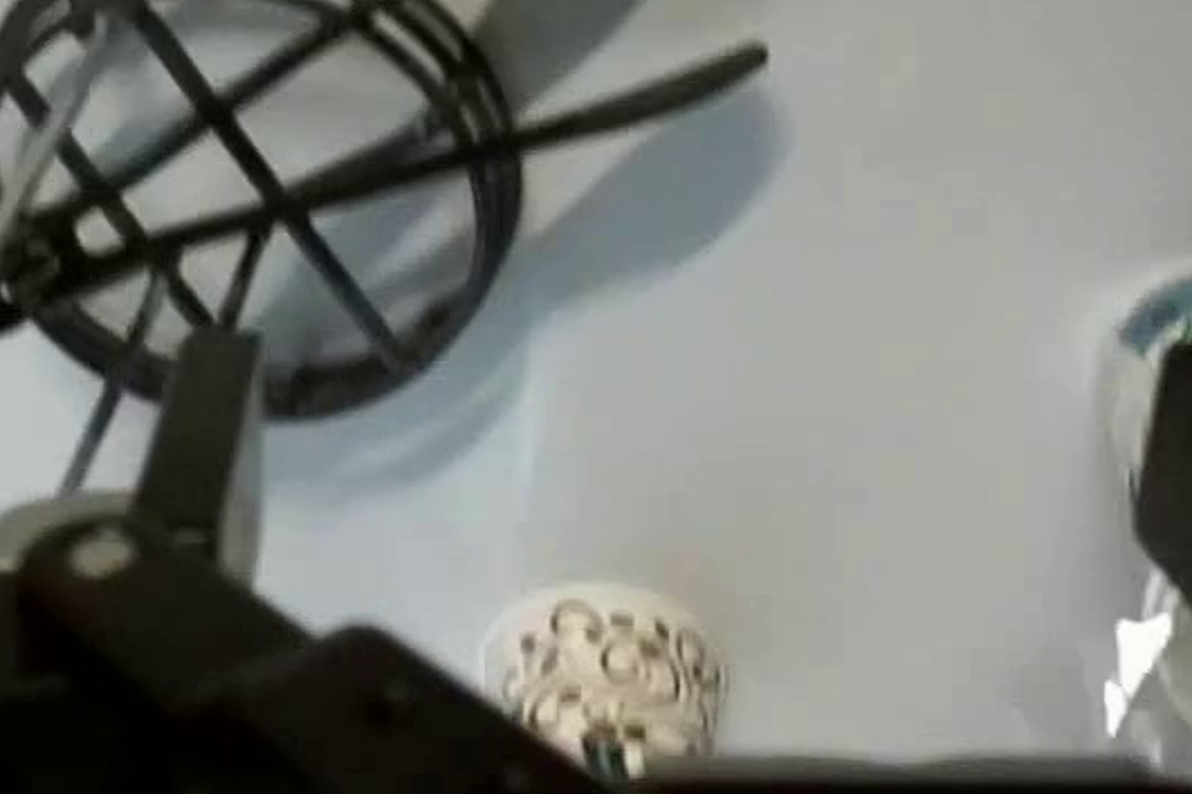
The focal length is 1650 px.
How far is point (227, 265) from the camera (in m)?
0.522
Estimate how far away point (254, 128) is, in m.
0.497
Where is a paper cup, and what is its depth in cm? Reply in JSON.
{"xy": [602, 662], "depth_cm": 54.9}
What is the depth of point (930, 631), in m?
0.569
